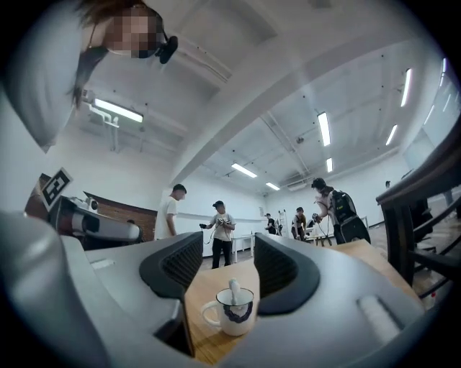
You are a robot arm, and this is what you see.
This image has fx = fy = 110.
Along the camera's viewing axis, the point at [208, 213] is three hundred seventeen centimetres out.
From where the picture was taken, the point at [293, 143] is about two hundred ninety-six centimetres away.
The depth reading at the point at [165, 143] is two hundred forty-eight centimetres.
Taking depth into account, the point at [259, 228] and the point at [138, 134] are five hundred thirty-two centimetres apart.
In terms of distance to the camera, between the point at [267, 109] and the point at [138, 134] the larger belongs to the point at [138, 134].
